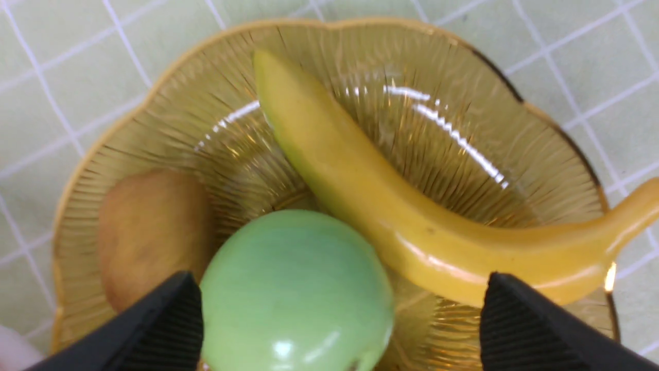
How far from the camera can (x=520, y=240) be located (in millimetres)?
204

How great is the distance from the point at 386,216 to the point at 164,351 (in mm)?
125

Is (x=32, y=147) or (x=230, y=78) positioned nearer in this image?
(x=230, y=78)

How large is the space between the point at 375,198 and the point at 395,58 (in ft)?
0.21

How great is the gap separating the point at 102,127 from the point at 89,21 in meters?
0.06

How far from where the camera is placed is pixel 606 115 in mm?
252

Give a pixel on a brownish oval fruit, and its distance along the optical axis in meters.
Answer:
(149, 227), 0.193 meters

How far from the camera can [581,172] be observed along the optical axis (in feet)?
0.69

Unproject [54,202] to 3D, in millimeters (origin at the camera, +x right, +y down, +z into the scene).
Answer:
(-144, 6, 243)

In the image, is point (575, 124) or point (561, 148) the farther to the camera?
point (575, 124)

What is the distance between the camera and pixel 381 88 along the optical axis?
22.3cm

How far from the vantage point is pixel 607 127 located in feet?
0.82

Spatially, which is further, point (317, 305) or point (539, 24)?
point (539, 24)

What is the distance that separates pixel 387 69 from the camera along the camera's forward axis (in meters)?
0.22

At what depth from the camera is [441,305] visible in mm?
237

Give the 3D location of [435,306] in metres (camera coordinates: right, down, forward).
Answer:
(0.053, 0.059, 0.237)

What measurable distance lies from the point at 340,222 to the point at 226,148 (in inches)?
2.81

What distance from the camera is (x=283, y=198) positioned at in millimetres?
237
